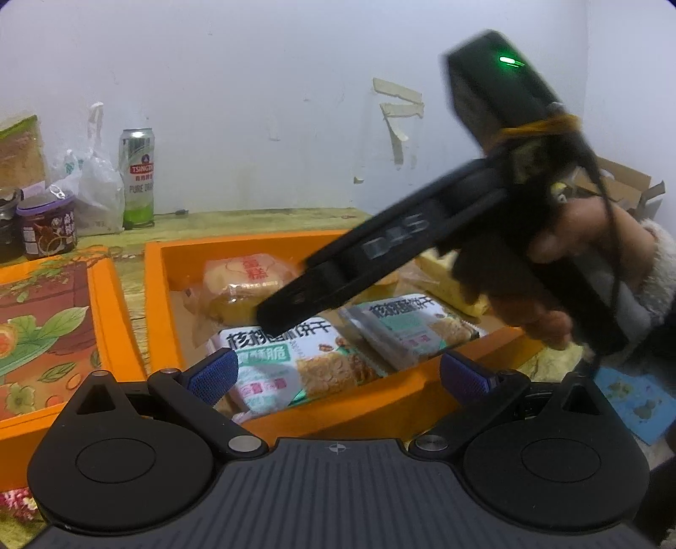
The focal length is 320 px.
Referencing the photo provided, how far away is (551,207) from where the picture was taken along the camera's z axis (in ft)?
0.417

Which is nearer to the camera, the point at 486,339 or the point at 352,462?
the point at 352,462

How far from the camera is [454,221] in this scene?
0.351ft

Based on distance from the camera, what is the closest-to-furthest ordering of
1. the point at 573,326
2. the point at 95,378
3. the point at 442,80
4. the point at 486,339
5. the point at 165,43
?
the point at 95,378, the point at 573,326, the point at 486,339, the point at 165,43, the point at 442,80

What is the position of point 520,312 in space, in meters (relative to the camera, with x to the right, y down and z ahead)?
(0.102, 0.020, 0.156)

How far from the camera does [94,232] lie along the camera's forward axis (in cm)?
39.1

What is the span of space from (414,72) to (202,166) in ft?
1.818

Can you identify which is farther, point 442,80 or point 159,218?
point 442,80

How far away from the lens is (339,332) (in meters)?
0.219

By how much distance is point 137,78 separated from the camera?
378mm

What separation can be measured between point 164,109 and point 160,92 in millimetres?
34

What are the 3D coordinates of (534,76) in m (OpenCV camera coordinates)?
(0.092, -0.094, 0.106)

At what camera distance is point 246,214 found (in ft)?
1.899

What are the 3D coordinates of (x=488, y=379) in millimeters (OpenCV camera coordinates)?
(52, 36, 98)

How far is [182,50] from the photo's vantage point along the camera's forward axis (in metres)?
0.396

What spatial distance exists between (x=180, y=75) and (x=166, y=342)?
0.501m

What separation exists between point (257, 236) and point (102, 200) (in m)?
0.278

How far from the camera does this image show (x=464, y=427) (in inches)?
2.60

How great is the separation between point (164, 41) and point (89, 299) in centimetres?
46.8

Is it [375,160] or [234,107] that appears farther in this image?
[375,160]

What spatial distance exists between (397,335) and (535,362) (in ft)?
0.552

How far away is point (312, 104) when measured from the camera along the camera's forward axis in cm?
57.7

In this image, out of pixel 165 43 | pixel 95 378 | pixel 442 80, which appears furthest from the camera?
pixel 442 80
